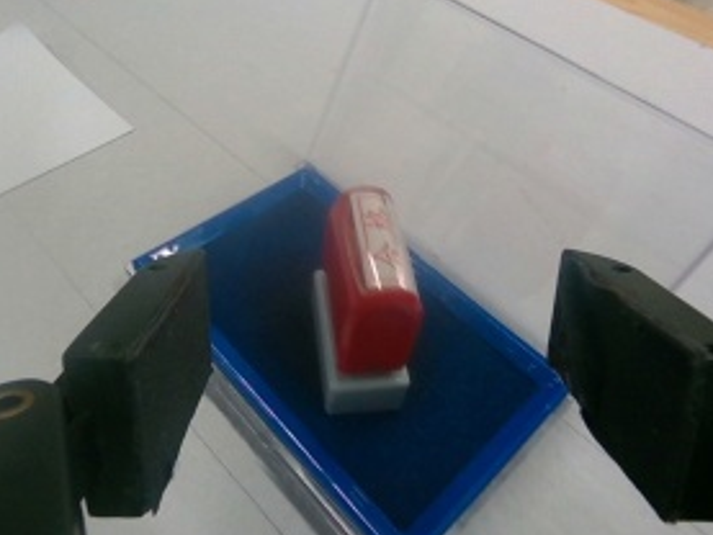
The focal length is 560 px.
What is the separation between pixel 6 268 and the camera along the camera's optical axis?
8.10 inches

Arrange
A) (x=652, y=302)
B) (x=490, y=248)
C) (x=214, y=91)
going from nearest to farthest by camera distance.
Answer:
(x=652, y=302), (x=490, y=248), (x=214, y=91)

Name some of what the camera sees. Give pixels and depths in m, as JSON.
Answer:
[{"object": "blue ink-pad case", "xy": [482, 399], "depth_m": 0.178}, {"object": "red rubber stamp", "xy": [371, 289], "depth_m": 0.146}]

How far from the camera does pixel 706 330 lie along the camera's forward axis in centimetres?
7.4

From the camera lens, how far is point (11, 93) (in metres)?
0.266

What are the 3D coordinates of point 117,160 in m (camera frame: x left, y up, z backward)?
(0.109, 0.048, -0.247)

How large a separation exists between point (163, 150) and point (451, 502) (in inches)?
7.62

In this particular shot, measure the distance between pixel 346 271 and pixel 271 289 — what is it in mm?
49

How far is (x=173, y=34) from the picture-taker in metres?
0.317

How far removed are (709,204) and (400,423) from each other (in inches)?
4.24

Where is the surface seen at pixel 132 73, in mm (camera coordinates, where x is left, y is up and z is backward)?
(119, 104, -290)

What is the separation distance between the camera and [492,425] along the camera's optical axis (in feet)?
0.567

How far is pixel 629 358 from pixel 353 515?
9.8 cm

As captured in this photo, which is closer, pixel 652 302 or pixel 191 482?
pixel 652 302

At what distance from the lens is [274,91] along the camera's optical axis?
292mm

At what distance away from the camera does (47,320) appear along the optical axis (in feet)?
0.639

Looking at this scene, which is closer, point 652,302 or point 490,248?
point 652,302

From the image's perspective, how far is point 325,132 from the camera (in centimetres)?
26.8
